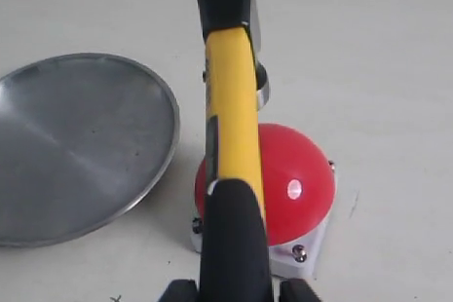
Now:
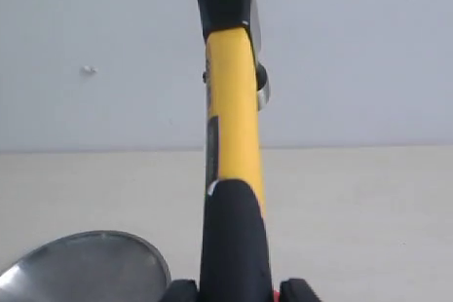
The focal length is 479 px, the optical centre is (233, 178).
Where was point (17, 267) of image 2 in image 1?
[2, 85]
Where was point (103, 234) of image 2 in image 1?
[102, 57]
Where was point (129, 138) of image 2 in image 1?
out of view
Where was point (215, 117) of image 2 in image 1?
moved
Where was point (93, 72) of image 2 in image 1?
out of view
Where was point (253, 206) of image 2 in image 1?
moved
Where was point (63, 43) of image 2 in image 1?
out of view
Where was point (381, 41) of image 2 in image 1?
out of view
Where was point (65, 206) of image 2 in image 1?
[57, 22]
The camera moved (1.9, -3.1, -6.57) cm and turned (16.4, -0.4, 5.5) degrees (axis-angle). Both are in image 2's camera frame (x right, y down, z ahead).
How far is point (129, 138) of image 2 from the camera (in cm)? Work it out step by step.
In image 1: out of view, so can't triangulate
Depth: about 68.0 cm
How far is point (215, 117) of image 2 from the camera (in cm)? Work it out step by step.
In image 1: it moved, so can't triangulate
Depth: about 13.8 cm
